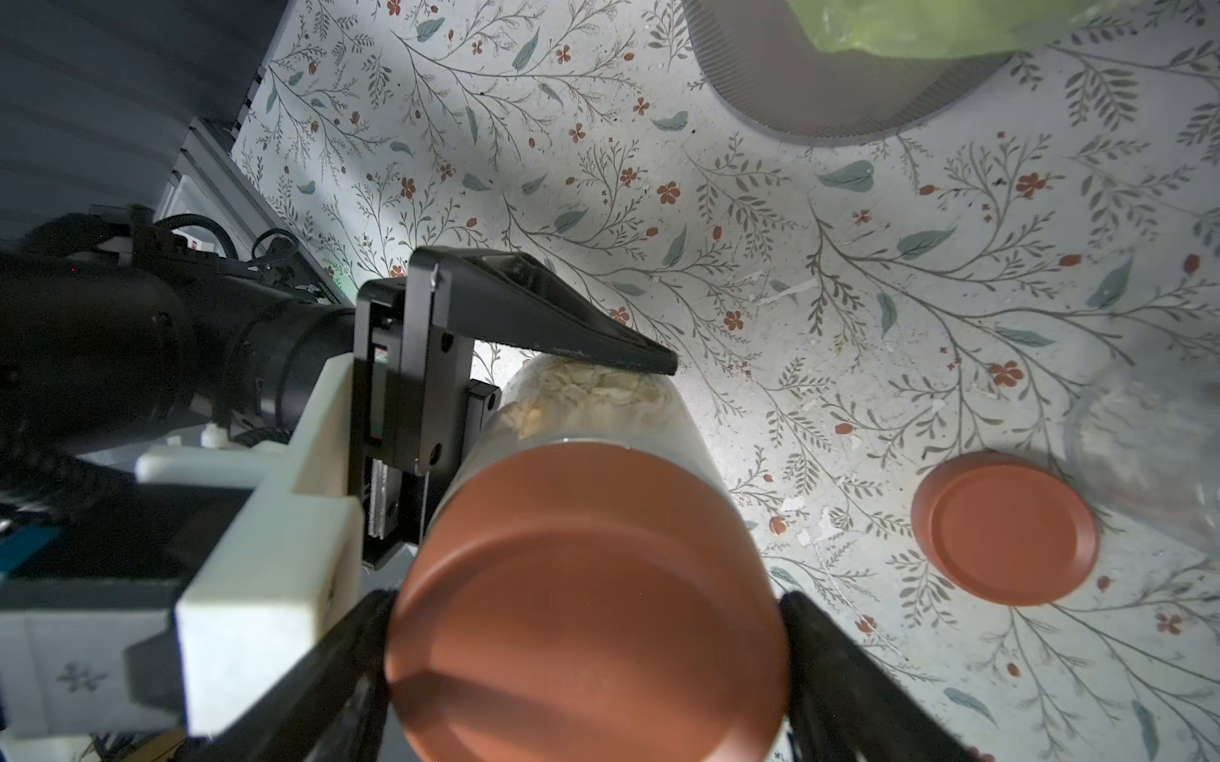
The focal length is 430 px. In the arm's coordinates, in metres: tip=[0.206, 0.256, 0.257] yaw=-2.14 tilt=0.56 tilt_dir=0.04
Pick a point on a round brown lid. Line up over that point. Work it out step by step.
Round brown lid: at (586, 630)
Where the gripper would land: (594, 618)
Error right in the image ≈ 0.004 m
Error up in the image ≈ 0.007 m, after correcting for the viewing angle (in raw pixels, the point is below the landing spot)
Image right, in the arm's axes = (cos(yaw), sin(yaw)) = (cos(-2.14), sin(-2.14)) = (-0.539, -0.842)
Image up, in the arm's axes = (-sin(yaw), cos(yaw)) = (0.842, -0.539)
Move = error right * image right + error up * image up = 0.004 * (-0.539, -0.842) + 0.007 * (0.842, -0.539) = (0.004, -0.007) m
New position = tip + move = (0.206, 0.256) + (0.004, -0.007) = (0.210, 0.249) m
Distance to move = sqrt(0.004^2 + (-0.007)^2) = 0.008 m
Lined up already (within 0.02 m)? 0.008 < 0.02, so yes
